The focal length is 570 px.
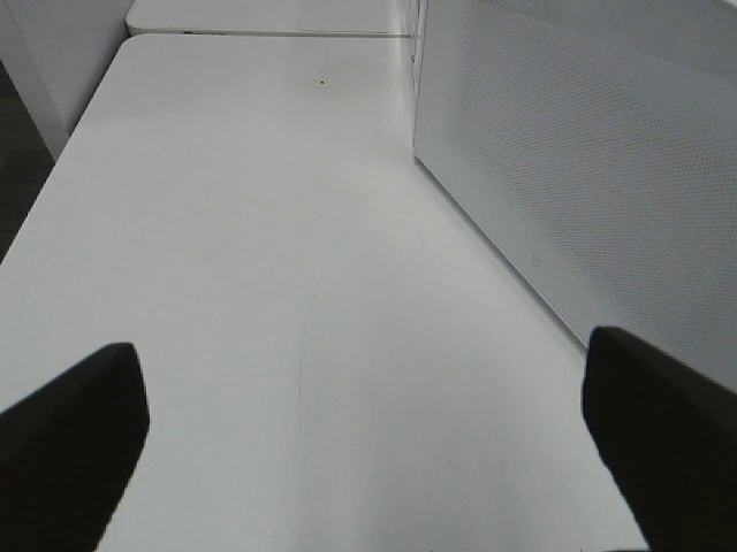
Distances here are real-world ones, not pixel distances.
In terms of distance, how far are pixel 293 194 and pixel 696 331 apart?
0.340 meters

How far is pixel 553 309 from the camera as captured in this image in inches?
17.16

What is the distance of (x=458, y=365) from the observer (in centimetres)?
41.0

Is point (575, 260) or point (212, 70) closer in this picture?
point (575, 260)

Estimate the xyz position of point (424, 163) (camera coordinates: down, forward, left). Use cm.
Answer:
(-8.2, 53.7, -5.5)

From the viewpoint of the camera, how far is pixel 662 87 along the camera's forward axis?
284mm

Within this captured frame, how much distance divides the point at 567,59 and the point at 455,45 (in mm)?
114

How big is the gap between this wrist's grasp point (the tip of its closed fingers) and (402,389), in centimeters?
28.5

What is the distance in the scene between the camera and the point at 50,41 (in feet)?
1.838

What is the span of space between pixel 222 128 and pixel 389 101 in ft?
0.596

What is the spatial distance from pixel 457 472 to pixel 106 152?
44.2 centimetres

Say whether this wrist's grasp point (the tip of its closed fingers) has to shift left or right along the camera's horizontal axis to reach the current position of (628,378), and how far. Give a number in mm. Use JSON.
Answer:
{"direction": "right", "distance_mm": 48}

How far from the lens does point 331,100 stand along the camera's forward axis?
626 millimetres

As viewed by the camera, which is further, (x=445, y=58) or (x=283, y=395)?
(x=445, y=58)

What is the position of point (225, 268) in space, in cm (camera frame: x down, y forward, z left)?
(1.5, 46.7, 11.6)

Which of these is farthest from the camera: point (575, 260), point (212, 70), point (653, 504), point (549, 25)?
point (212, 70)

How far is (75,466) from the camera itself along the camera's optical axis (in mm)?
95

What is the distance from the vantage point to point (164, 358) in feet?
1.350

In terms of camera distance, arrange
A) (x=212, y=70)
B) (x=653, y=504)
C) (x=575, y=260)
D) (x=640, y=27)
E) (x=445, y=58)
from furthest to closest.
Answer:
(x=212, y=70) > (x=445, y=58) > (x=575, y=260) > (x=640, y=27) > (x=653, y=504)

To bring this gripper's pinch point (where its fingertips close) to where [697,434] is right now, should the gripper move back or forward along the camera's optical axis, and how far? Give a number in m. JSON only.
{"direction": "back", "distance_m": 0.035}

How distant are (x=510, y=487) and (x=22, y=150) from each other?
1.690 meters

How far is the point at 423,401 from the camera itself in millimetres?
391

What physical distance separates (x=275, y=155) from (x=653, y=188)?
35.8 centimetres

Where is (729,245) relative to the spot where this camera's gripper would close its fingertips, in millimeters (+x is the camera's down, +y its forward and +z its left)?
(-34, 159, -177)

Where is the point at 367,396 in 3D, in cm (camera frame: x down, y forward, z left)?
(10.1, 39.3, -0.1)

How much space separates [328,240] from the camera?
19.24 inches

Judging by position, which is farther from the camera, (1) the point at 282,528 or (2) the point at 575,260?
(2) the point at 575,260
